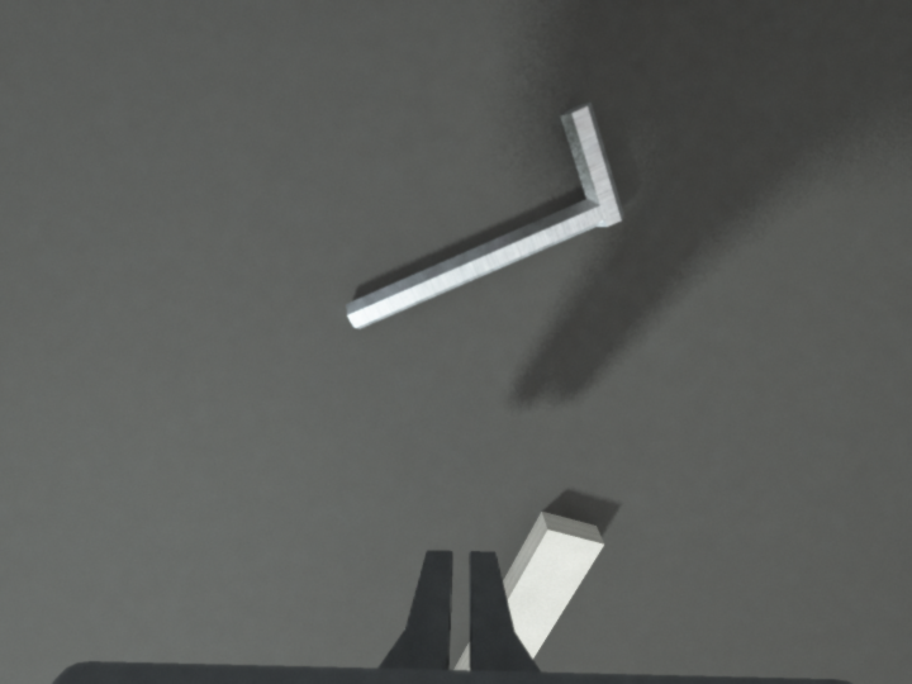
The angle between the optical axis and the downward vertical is 25°.
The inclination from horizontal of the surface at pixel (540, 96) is 0°.
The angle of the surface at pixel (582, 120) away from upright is 89°.
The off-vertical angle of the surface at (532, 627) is 90°.
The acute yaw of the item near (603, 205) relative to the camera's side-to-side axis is 23°.
